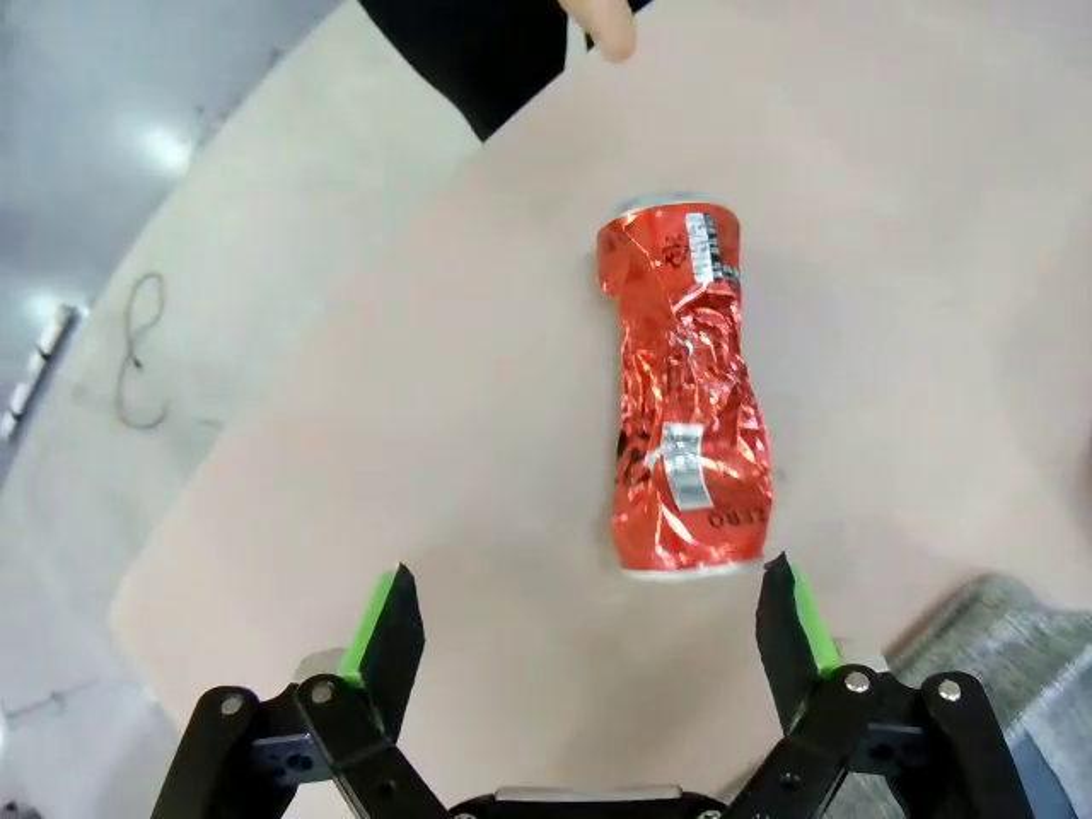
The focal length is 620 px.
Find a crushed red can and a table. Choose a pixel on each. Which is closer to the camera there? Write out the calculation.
Crushed red can: at (686, 394), depth ≈ 19.5 cm
Table: at (394, 495), depth ≈ 25.3 cm
Comparison: 19.5 < 25.3
Answer: crushed red can
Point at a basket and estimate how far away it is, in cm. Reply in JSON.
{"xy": [1004, 628], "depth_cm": 16.8}
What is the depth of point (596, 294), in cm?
24.2
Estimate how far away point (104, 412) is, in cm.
136.1
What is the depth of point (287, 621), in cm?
26.0
